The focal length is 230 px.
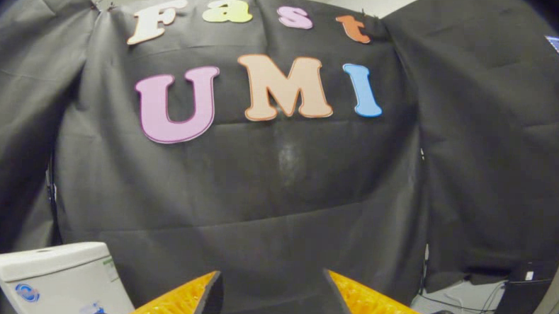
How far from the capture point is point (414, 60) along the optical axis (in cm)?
113.5

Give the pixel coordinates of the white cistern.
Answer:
(55, 286)

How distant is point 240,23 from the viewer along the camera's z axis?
0.841 metres

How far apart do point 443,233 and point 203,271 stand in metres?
1.100

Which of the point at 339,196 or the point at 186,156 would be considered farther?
the point at 339,196

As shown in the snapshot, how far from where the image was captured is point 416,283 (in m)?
0.808

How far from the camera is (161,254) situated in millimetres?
586

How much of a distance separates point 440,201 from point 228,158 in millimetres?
1007

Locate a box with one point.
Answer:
(527, 289)

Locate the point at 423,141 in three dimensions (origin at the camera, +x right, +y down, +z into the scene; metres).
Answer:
(0.749, -0.120, 1.050)

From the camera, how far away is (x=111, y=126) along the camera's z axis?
65.0 centimetres

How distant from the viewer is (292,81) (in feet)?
2.679

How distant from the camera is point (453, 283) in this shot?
776 millimetres

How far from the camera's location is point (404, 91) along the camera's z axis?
107.1cm

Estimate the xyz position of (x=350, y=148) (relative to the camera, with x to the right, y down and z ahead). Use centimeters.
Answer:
(26.4, -4.0, 84.3)

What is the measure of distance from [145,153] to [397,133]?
39.86 inches

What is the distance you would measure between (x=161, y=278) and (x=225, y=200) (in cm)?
36.3

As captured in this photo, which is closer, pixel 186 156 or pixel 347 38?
pixel 186 156

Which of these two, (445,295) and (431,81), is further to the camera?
(431,81)
